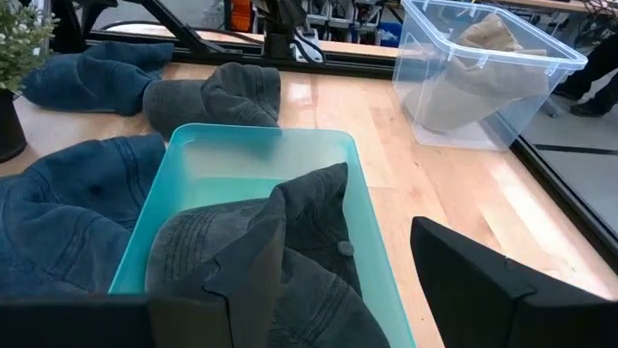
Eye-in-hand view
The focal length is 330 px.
The spot at (561, 178) sits 417 millimetres from the camera.
In camera coordinates, the spot at (100, 271) has a depth of 242 millimetres.
The depth of the spot at (62, 187) is 287 millimetres.
The distance from the spot at (561, 178) to the spot at (100, 271) is 522 millimetres.
